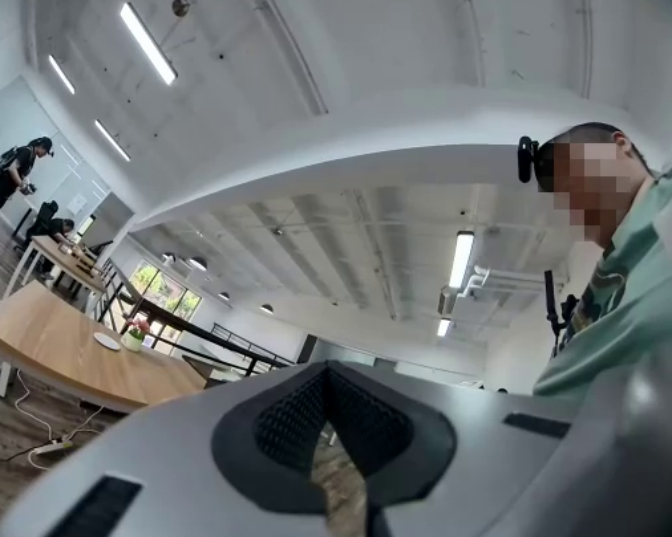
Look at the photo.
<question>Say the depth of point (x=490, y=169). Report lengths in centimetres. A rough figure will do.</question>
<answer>76 centimetres</answer>
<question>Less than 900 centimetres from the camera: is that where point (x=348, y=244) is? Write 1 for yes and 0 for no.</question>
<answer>1</answer>
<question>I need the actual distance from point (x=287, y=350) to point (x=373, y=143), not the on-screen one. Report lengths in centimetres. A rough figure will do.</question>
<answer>745 centimetres</answer>
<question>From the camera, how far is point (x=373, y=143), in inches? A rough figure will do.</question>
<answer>39 inches</answer>
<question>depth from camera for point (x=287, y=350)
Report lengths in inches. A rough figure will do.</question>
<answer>279 inches</answer>
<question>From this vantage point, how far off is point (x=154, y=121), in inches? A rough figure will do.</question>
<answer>103 inches</answer>
